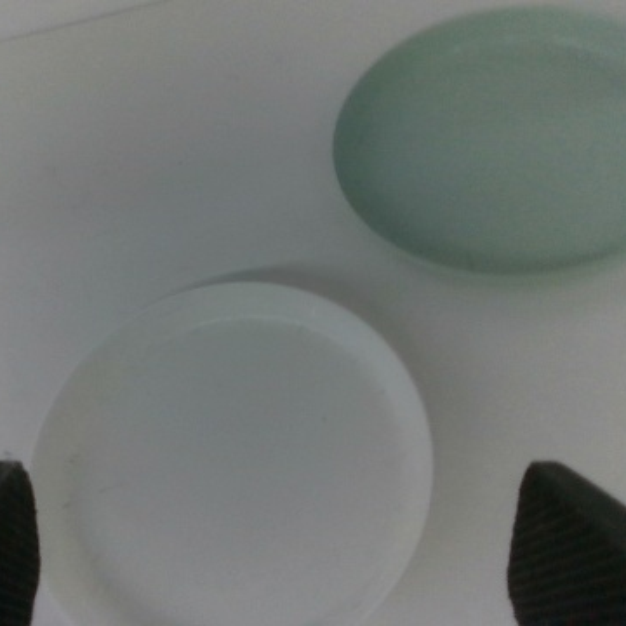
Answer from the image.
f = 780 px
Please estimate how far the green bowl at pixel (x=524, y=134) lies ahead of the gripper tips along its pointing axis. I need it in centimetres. 33.1
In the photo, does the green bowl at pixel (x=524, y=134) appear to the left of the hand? No.
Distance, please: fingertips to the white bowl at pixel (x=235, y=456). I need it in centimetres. 24.8
